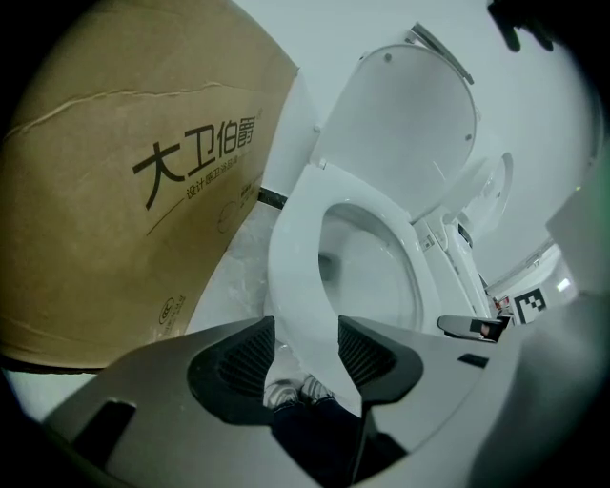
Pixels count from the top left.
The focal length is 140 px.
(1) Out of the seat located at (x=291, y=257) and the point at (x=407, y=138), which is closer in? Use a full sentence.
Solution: Comparing how far the seat located at (x=291, y=257) and the point at (x=407, y=138) are from the camera, the nearer is the seat located at (x=291, y=257).
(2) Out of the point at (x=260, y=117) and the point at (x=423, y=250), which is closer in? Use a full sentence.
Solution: Comparing how far the point at (x=260, y=117) and the point at (x=423, y=250) are from the camera, the nearer is the point at (x=260, y=117).
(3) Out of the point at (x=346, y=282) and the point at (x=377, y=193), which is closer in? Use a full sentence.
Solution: Comparing how far the point at (x=346, y=282) and the point at (x=377, y=193) are from the camera, the nearer is the point at (x=377, y=193).
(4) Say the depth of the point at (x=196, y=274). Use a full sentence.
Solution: The point at (x=196, y=274) appears at a camera distance of 333 millimeters.
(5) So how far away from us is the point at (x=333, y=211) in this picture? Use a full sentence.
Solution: Seen from the camera, the point at (x=333, y=211) lies at a depth of 371 millimeters.
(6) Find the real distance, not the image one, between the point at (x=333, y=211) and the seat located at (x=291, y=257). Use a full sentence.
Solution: The vector from the point at (x=333, y=211) to the seat located at (x=291, y=257) has a length of 252 millimeters.
